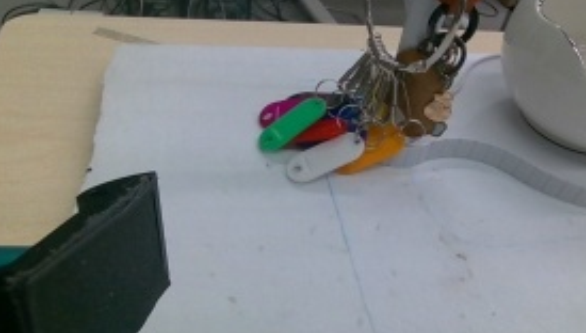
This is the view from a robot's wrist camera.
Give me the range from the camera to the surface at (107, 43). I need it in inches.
15.4 inches
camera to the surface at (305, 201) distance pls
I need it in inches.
10.3 inches
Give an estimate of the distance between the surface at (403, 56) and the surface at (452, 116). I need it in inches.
3.0 inches
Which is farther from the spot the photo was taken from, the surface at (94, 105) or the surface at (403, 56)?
The surface at (94, 105)
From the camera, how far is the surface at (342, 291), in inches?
8.8 inches
